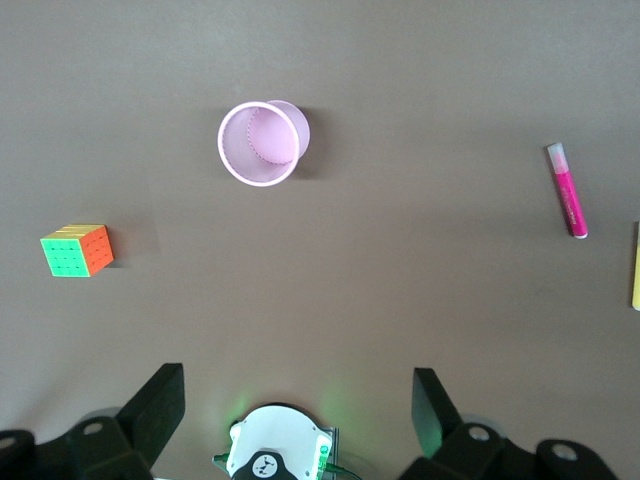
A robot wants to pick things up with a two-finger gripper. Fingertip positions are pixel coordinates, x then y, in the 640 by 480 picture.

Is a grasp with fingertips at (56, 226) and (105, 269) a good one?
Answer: Yes

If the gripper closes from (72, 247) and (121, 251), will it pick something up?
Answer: No

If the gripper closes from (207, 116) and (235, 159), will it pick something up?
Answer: No

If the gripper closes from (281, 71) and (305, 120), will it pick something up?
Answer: No

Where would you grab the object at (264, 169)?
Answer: [[240, 96], [266, 142]]

